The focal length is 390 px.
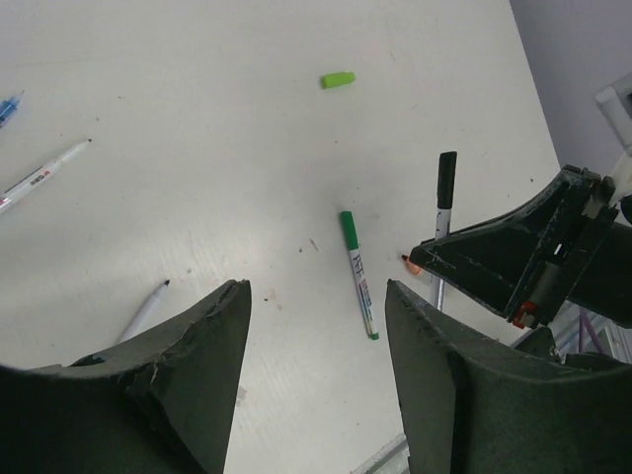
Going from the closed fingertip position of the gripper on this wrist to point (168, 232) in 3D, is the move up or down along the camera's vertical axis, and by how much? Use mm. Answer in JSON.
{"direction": "up", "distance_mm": 25}

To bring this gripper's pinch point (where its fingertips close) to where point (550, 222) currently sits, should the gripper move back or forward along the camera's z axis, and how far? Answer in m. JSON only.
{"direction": "forward", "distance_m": 0.079}

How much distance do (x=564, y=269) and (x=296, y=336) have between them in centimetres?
23.8

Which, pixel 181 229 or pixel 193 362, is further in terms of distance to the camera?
pixel 181 229

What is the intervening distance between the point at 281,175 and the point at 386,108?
0.556ft

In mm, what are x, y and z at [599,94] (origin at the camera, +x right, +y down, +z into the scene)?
(156, -81, 210)

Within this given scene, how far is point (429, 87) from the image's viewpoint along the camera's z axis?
0.50 meters

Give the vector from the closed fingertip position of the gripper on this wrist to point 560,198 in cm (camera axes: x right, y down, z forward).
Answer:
(14.2, -4.3, 7.5)

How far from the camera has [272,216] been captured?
0.38 meters

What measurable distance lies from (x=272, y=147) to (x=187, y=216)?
110 mm

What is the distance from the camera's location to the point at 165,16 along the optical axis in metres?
0.35

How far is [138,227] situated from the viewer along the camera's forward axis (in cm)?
32.0

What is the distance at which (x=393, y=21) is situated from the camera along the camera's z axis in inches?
19.12

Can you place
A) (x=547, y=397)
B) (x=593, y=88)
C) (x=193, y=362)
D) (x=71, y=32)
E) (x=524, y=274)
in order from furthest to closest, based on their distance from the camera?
(x=593, y=88) > (x=71, y=32) > (x=524, y=274) > (x=193, y=362) > (x=547, y=397)

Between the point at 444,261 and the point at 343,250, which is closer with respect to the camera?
the point at 444,261

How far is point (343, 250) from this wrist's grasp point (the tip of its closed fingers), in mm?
266

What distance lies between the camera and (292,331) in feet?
1.24

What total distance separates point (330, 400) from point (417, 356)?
0.32m

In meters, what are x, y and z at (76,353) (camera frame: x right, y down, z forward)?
(-0.182, 0.085, 0.290)

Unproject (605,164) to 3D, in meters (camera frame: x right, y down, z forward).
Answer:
(0.465, -0.123, 0.615)

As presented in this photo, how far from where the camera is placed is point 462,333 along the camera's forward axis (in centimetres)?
9.2

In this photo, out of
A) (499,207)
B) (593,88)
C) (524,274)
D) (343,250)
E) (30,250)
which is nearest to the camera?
(524,274)

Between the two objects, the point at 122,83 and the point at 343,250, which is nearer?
the point at 122,83

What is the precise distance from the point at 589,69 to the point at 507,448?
0.73 m

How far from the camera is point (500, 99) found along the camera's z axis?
575mm

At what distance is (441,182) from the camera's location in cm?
27.9

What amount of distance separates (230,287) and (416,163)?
0.40 m
